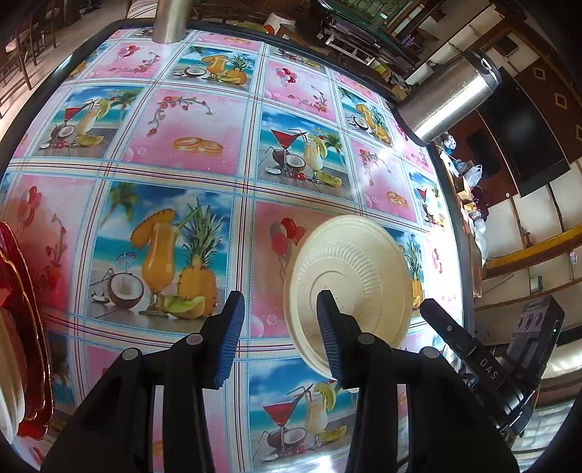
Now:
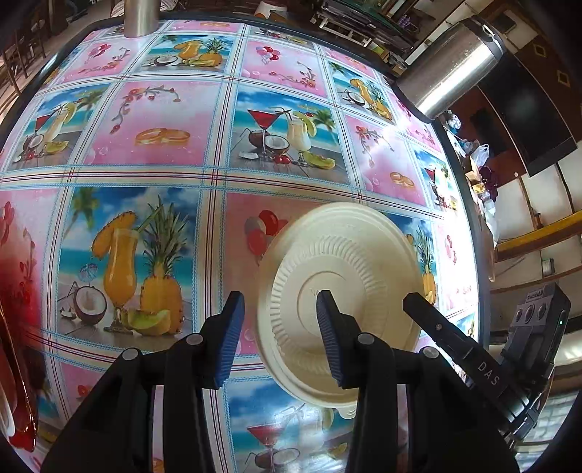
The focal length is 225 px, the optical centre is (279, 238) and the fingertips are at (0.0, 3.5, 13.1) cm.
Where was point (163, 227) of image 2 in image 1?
[201, 225]
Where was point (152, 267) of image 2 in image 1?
[191, 259]
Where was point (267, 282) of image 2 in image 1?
[288, 277]
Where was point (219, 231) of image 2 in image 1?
[249, 232]
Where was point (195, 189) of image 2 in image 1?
[229, 195]
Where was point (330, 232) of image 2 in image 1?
[338, 239]
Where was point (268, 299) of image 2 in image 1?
[288, 291]
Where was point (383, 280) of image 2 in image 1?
[380, 283]
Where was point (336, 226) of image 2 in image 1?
[344, 234]
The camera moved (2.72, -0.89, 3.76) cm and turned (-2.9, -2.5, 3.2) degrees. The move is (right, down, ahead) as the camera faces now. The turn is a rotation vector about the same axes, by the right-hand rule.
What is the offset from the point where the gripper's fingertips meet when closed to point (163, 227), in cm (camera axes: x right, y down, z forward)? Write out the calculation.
Same point in image 1: (201, 225)
Lens distortion: too large to triangulate
Depth by eye ≈ 15.5 cm
Right of the camera ≈ -8.8 cm
Down from the camera ≈ -0.8 cm
From the fingertips = (right, down, depth) - fingertips = (-8.8, -0.8, 15.5) - (0.0, 3.5, 13.1) = (-8.8, -4.3, 2.4) cm
Between the fingers? no
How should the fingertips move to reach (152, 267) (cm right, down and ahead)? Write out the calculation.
Same point in image 1: (191, 259)
Lens distortion: too large to triangulate
Depth by eye ≈ 14.5 cm
Right of the camera ≈ -9.3 cm
Down from the camera ≈ 2.2 cm
From the fingertips = (right, down, depth) - fingertips = (-9.3, 2.2, 14.5) - (0.0, 3.5, 13.1) = (-9.3, -1.3, 1.4) cm
Between the fingers? no
